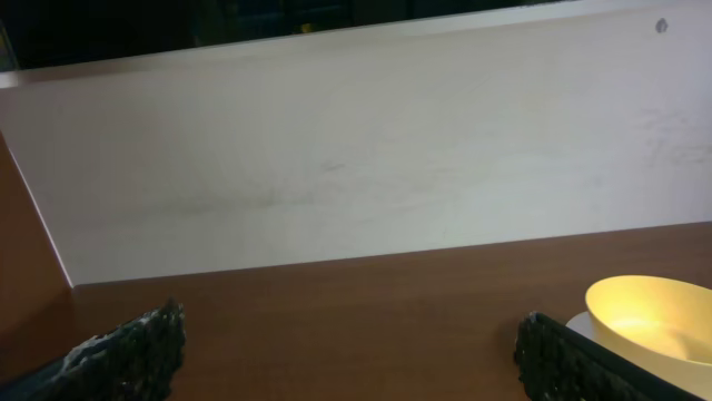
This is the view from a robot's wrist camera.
* **gripper tip distance to the pale yellow bowl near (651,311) (m):** 0.39
